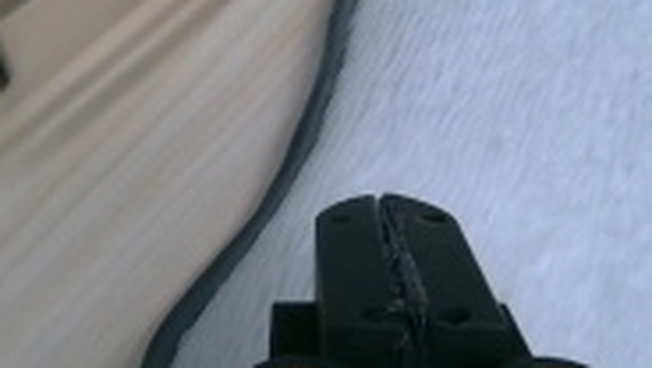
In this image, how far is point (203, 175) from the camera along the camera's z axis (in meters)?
0.162

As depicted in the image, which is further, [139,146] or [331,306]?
[139,146]

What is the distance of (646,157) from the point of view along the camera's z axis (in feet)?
0.578

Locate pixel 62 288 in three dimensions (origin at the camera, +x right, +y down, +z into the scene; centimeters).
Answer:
(-5.1, 2.0, 14.6)

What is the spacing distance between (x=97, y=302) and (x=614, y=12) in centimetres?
14.4

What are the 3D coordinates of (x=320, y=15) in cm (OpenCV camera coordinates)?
(-0.1, -4.1, 18.7)

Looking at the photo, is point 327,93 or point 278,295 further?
point 327,93

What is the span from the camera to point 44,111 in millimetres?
164

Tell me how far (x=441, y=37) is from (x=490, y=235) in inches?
2.05

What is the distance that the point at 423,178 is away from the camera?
0.167m

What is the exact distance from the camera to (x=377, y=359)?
0.260 ft

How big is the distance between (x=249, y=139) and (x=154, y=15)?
0.132 feet

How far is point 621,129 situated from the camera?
179mm

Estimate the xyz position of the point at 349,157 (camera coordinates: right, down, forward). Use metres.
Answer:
(0.005, -0.006, 0.167)

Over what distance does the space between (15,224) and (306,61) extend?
0.073 metres

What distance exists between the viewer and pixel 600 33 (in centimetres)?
19.3

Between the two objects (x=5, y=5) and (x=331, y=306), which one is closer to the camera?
(x=331, y=306)

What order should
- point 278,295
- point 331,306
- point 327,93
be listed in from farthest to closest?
point 327,93 → point 278,295 → point 331,306

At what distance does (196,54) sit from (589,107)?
9.2cm

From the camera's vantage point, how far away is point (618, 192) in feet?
0.560

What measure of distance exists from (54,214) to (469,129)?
9.1 cm

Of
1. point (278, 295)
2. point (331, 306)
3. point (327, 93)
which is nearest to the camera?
point (331, 306)

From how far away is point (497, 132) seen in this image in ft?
0.572
